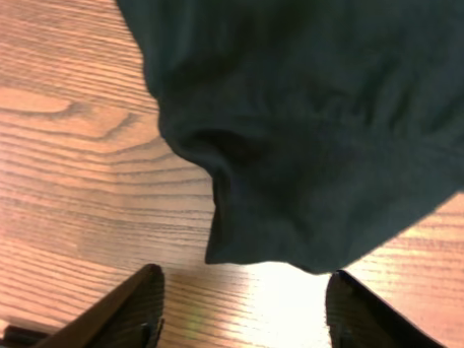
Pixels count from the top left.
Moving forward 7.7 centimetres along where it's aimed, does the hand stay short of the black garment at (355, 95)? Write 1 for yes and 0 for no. 1
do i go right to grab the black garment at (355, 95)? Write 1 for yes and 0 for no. 1
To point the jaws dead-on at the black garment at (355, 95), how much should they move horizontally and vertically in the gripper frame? 6.2 centimetres right; 2.5 centimetres up
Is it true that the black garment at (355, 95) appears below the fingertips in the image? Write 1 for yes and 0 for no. 0
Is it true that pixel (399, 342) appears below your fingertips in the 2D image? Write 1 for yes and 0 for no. 1
